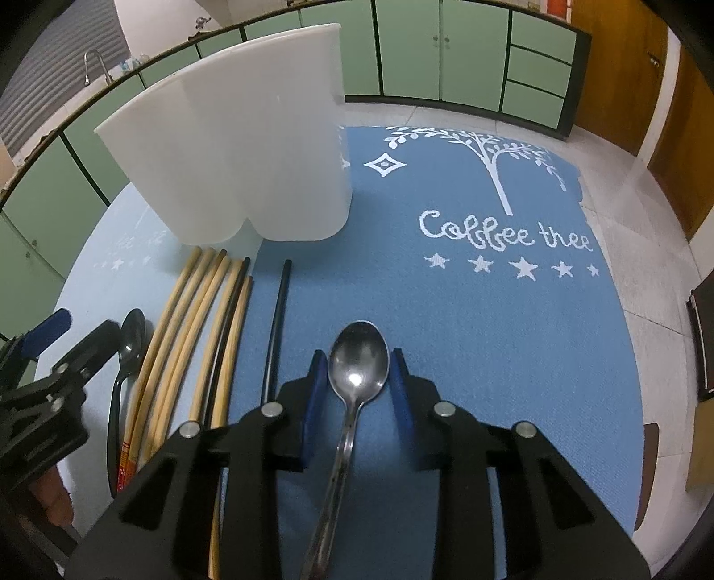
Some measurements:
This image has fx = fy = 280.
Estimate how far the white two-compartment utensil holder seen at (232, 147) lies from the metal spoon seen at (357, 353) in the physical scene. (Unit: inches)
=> 4.5 in.
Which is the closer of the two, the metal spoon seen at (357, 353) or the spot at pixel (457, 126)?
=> The metal spoon seen at (357, 353).
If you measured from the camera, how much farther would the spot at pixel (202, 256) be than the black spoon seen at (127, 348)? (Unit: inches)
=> 1.9 in.
